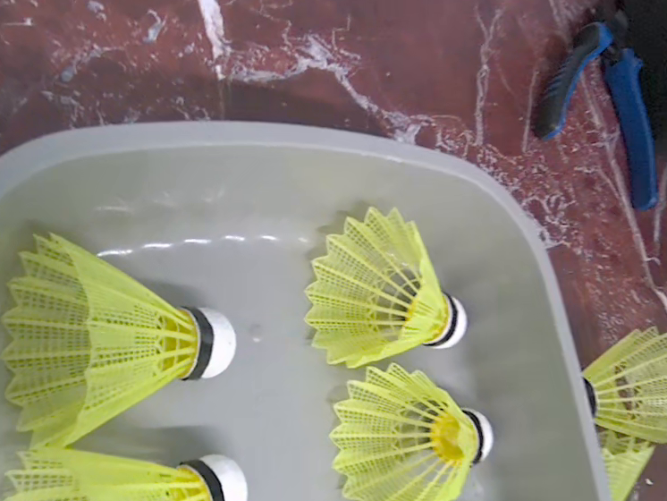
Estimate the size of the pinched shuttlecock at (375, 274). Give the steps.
Physical size ≈ 5.8 cm
Opposite edges: (363, 219), (395, 355)
Apparent size = √((395 − 363)² + (355 − 219)²) = 140 px
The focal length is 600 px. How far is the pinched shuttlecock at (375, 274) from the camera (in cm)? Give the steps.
Depth = focal length × physical size ÷ apparent size = 600 × 5.8 ÷ 140 = 24.9 cm
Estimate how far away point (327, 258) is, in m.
0.277
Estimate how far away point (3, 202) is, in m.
0.170
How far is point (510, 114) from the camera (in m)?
0.389
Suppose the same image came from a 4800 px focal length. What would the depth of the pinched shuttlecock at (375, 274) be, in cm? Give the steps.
Depth = focal length × physical size ÷ apparent size = 4800 × 5.8 ÷ 140 = 198.9 cm
